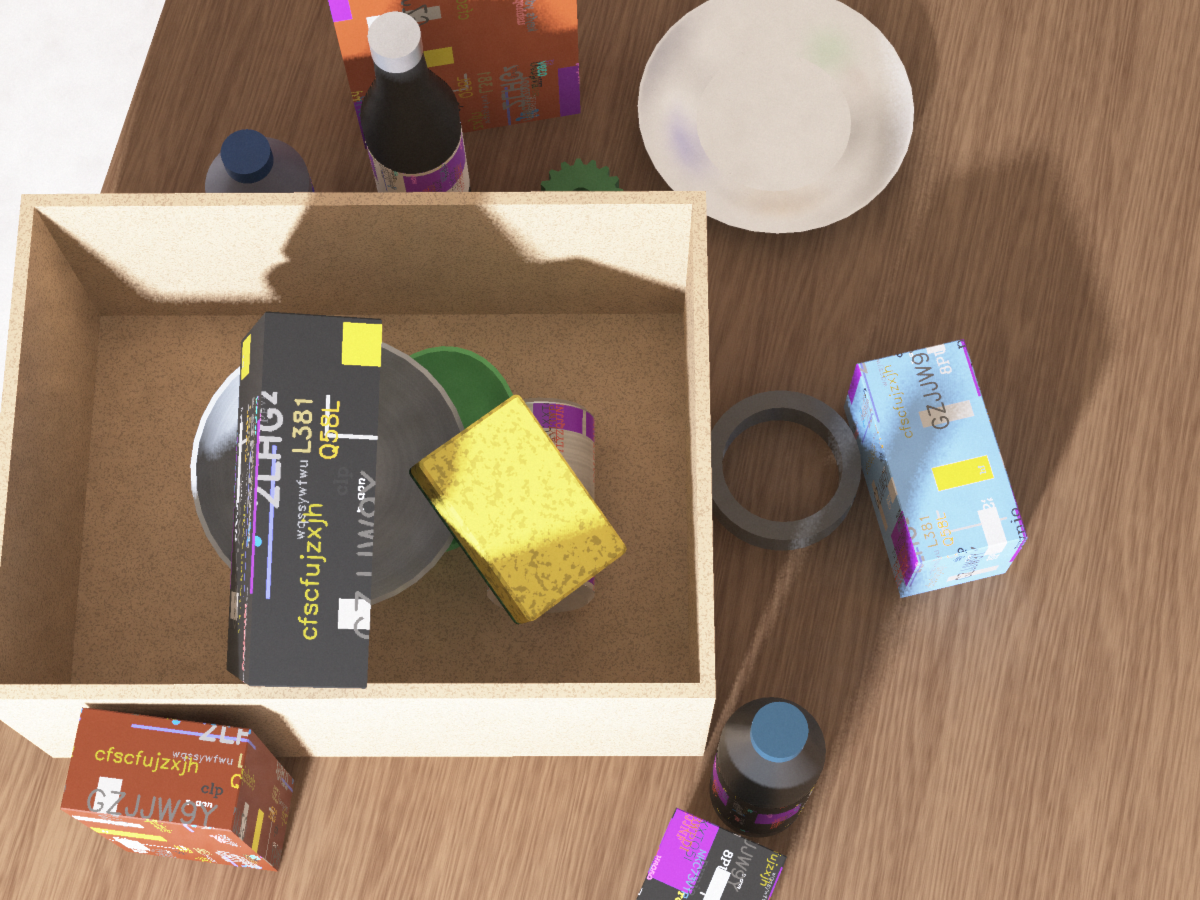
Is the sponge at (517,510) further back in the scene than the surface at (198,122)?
No.
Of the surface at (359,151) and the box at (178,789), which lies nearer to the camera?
The box at (178,789).
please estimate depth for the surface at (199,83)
About 1.4 m.
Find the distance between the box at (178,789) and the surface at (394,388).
About 0.3 m.
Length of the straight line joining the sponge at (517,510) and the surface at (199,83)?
About 0.4 m.
